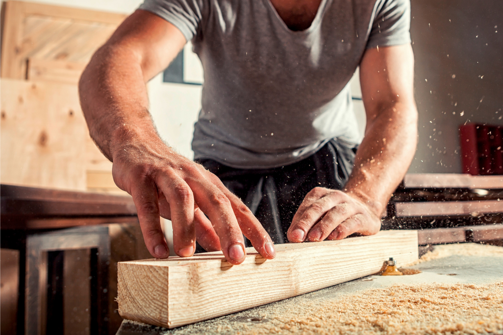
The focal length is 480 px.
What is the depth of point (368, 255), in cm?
75.6
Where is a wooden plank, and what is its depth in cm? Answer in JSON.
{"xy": [250, 279], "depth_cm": 57.3}
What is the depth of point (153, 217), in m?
0.59
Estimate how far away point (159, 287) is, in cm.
50.6
